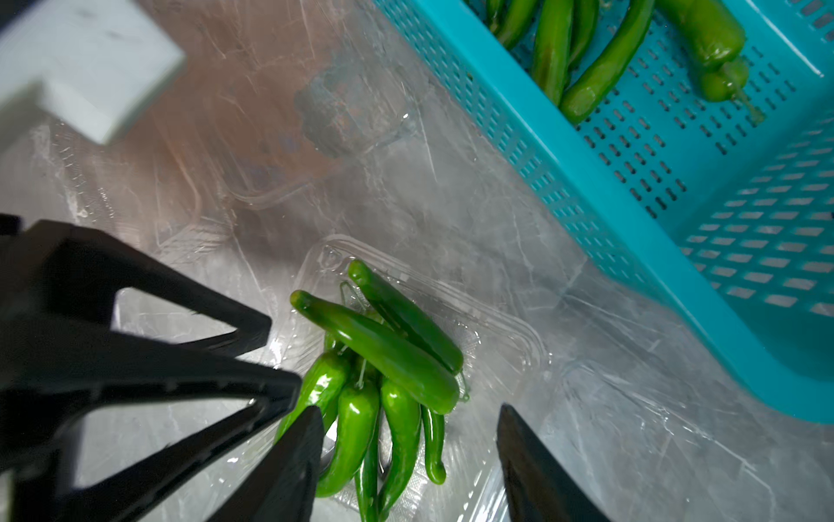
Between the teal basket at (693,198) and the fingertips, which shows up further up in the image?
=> The teal basket at (693,198).
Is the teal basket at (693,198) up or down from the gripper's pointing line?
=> Up.
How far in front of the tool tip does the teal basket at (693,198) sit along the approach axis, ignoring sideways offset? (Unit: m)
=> 0.130 m.
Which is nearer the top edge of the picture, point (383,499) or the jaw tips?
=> The jaw tips.
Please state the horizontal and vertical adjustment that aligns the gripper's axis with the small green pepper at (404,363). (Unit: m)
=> Left by 0.003 m, then down by 0.024 m.
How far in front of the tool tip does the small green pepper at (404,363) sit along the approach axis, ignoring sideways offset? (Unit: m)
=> 0.047 m.
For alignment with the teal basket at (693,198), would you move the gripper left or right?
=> Right.
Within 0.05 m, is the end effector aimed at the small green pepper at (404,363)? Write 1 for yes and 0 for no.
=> 1
